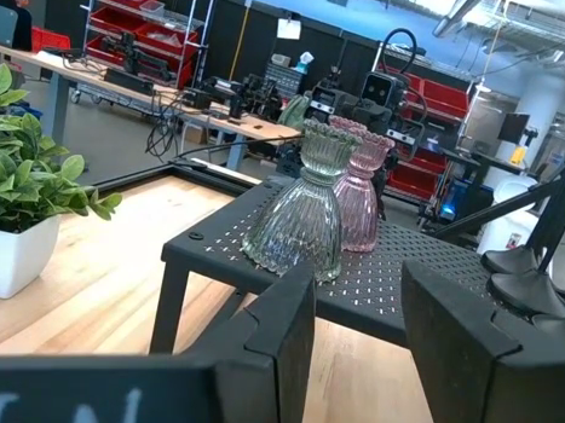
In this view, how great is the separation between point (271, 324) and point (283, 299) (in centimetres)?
1.1

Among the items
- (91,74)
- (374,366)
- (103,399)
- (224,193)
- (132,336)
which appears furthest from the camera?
(91,74)

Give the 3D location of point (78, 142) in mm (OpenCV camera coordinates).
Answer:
(-1612, -554, 3289)

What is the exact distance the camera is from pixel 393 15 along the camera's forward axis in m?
3.602

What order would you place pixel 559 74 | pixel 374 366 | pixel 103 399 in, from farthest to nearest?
pixel 559 74 > pixel 374 366 > pixel 103 399

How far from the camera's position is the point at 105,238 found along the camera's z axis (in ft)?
1.649

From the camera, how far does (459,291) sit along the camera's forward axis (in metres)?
0.080

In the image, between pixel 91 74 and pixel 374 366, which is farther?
pixel 91 74

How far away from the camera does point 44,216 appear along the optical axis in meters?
0.357

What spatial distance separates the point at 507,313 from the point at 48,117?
10.377 feet

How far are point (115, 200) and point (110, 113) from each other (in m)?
4.506

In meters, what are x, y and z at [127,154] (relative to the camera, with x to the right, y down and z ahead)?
(-1.264, -0.474, 3.376)

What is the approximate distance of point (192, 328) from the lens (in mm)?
384

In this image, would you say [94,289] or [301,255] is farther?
[94,289]

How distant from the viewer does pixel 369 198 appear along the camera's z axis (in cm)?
32.1

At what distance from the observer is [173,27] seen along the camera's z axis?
3.400 meters

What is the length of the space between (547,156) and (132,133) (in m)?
4.002

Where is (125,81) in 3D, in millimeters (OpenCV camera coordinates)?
(-867, -724, 2276)

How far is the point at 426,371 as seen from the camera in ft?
0.279

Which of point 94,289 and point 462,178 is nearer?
point 94,289

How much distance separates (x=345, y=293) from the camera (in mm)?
243

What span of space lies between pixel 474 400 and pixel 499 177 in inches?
163.27

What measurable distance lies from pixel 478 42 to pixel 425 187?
4.968ft
